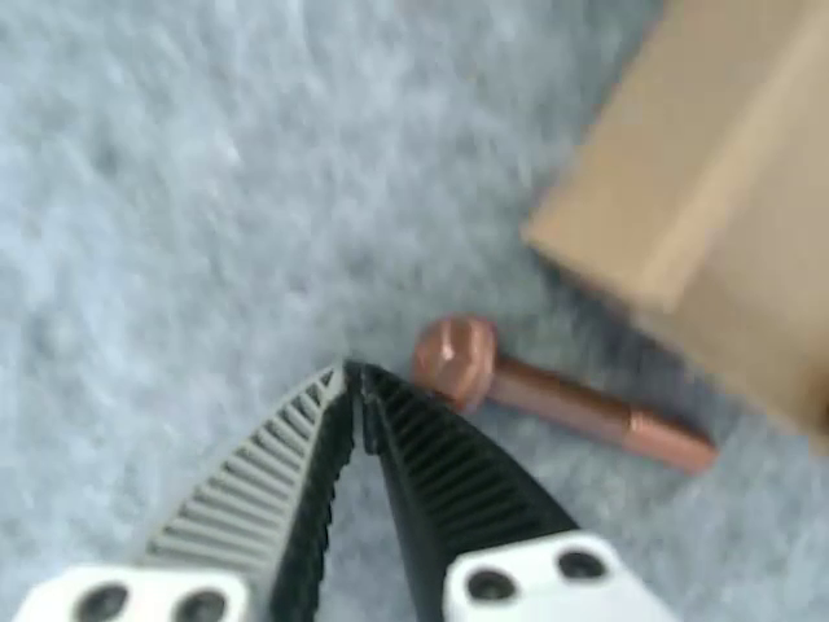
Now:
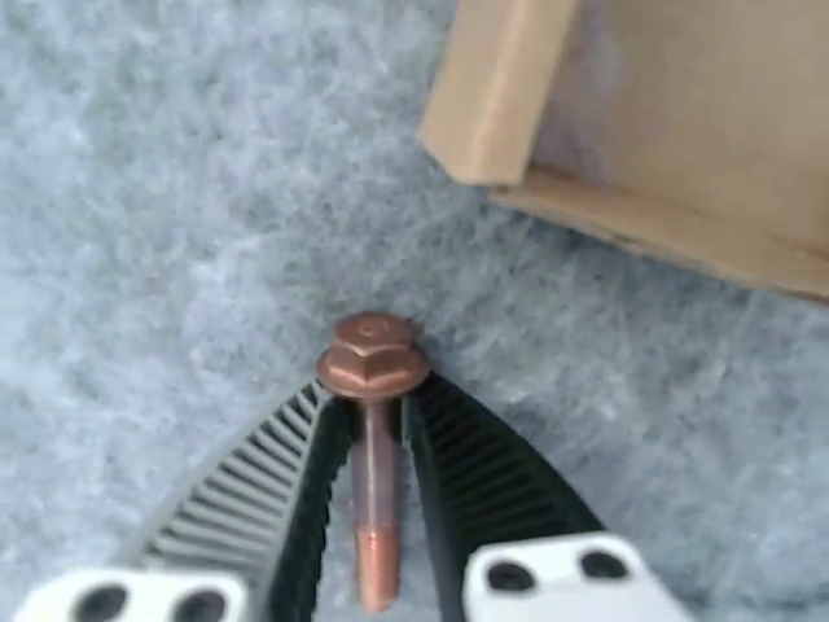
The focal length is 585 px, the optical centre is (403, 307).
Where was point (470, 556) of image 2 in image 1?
on the gripper
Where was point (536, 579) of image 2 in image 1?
on the gripper
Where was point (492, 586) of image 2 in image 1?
on the gripper
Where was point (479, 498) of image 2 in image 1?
on the gripper
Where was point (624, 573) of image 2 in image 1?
on the gripper
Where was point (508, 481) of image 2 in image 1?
on the gripper
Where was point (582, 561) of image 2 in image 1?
on the gripper
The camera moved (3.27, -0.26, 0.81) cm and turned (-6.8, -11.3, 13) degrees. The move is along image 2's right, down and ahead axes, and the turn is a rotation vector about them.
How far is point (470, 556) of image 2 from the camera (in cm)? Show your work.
Same point in image 1: it moves with the camera, so can't triangulate
Estimated depth ~ 8.1 cm
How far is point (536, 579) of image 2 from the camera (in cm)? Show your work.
Same point in image 1: it moves with the camera, so can't triangulate
Estimated depth ~ 7.2 cm
